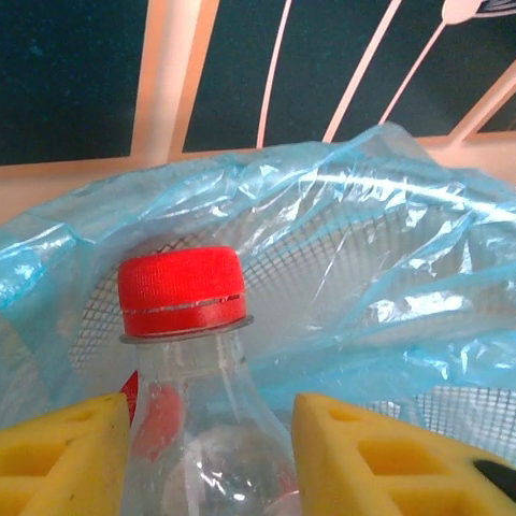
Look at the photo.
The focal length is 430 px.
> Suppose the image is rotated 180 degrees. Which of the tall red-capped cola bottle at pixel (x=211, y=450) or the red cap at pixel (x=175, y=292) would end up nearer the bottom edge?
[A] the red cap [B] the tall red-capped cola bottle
[A]
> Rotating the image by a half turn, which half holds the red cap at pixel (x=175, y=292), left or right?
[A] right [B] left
[A]
